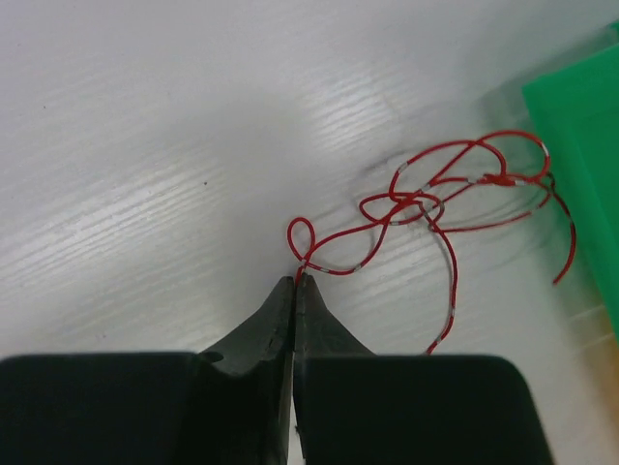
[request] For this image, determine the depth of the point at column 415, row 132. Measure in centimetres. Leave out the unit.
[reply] 14.6
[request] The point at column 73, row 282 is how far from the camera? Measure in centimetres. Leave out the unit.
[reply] 14.4
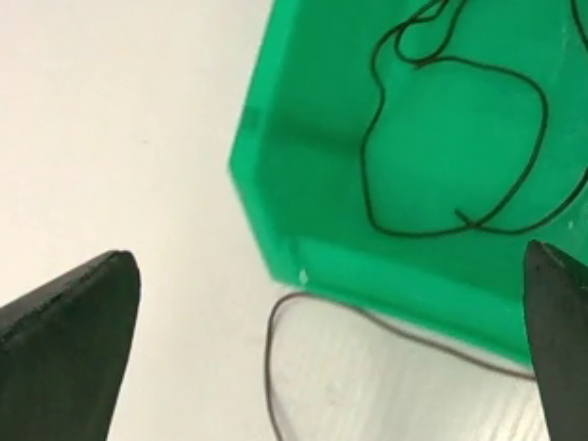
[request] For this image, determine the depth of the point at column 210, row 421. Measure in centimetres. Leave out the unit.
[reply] 33.1
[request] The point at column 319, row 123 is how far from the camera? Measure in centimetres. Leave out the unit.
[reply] 26.4
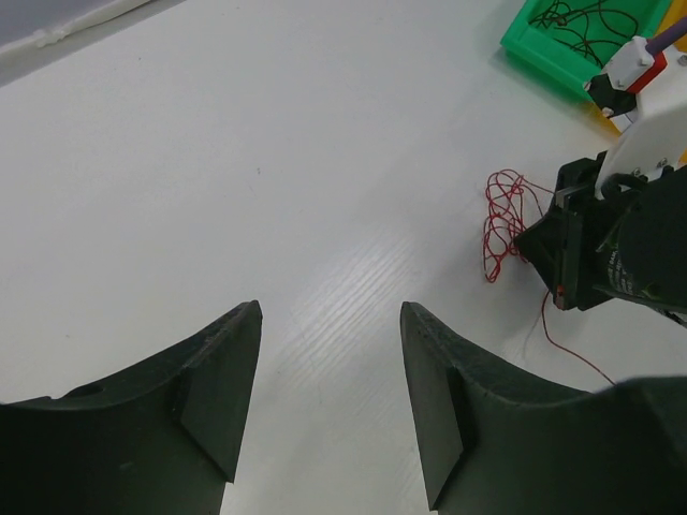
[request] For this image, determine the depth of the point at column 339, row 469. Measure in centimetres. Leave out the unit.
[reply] 27.4
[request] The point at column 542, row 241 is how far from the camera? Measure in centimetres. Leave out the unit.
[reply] 32.2
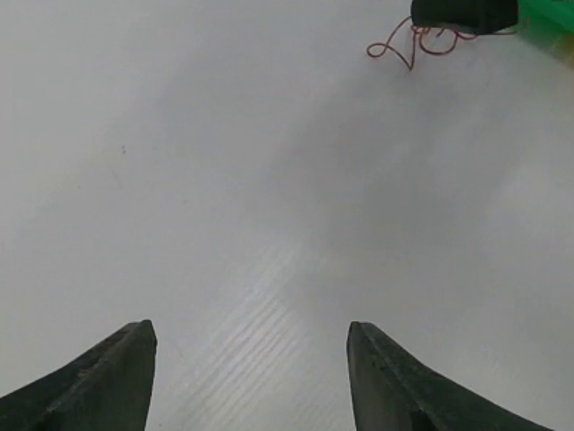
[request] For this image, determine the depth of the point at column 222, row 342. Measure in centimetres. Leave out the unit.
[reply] 30.7
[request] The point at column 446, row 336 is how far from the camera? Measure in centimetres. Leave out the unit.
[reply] 33.5
